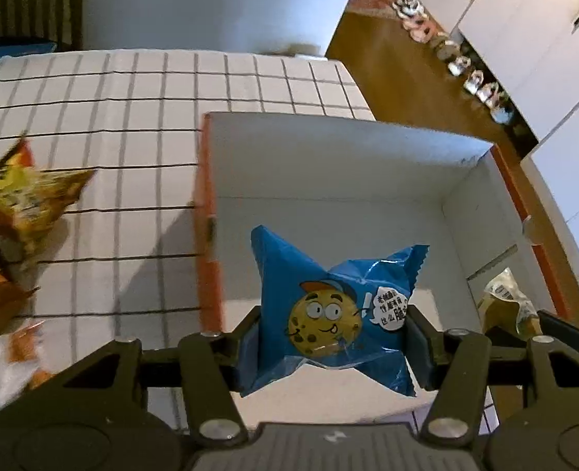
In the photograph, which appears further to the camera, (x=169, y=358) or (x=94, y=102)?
(x=94, y=102)

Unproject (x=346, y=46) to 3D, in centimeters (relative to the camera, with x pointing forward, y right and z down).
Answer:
(191.9, 29.1, -102.3)

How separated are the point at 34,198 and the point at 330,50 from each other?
1.899 meters

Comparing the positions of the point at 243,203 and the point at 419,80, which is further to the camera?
the point at 419,80

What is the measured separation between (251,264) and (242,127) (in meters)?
0.116

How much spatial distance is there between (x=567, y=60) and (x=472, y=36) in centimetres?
73.4

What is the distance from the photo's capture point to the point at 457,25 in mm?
2067

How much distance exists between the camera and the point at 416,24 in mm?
2188

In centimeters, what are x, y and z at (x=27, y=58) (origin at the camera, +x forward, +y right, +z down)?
(37.6, -34.3, -21.7)

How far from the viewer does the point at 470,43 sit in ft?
6.571

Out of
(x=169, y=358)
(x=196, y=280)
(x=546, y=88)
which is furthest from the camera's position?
(x=546, y=88)

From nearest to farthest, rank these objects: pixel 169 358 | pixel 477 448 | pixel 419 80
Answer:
1. pixel 477 448
2. pixel 169 358
3. pixel 419 80

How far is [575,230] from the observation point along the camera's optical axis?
1507 millimetres

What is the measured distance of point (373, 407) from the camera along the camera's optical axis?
0.974 ft

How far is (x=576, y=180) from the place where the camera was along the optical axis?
4.811ft

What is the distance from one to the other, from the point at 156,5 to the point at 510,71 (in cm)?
181.2

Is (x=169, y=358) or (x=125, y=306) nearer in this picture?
(x=169, y=358)

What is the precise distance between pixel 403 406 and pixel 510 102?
7.059 ft

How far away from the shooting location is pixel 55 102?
0.360m

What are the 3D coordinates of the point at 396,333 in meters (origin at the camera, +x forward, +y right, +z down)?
(0.129, 0.037, 0.034)

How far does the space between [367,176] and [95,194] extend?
257mm

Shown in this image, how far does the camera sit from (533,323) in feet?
0.537

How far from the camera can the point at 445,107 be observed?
187.6 centimetres
